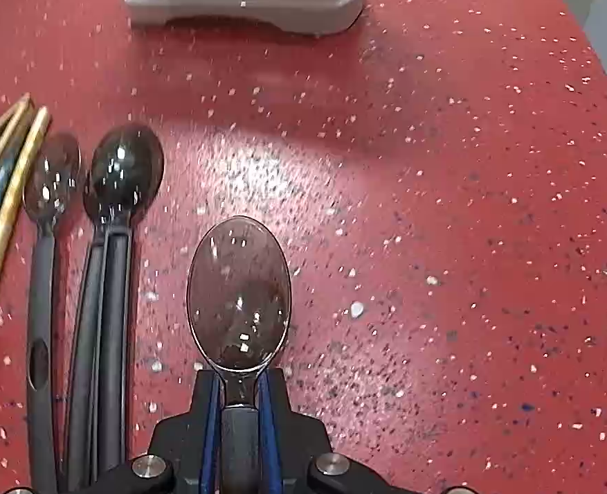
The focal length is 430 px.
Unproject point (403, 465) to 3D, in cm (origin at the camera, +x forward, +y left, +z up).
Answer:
(11.6, -3.3, -6.6)

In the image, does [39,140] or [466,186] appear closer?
[466,186]

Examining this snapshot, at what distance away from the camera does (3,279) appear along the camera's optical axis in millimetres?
152

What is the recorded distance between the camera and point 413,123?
7.29 inches

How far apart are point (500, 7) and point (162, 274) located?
284 mm

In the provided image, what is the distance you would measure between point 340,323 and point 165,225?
0.08 metres

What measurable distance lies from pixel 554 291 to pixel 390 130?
97 mm

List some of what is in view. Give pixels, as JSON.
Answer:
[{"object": "dark clear spoon", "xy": [239, 289]}]

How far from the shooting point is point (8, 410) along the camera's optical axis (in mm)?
124

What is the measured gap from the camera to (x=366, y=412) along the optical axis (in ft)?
0.41

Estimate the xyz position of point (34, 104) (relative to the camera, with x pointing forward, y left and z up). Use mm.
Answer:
(212, 160, 92)

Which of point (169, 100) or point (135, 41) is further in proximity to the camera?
point (135, 41)

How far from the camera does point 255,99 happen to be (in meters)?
0.20

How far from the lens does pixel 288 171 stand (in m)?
0.17

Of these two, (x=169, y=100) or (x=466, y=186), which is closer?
(x=466, y=186)

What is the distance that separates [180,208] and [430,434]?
0.409 feet

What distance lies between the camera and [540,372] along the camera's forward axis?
128 mm

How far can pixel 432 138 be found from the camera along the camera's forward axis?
181 mm
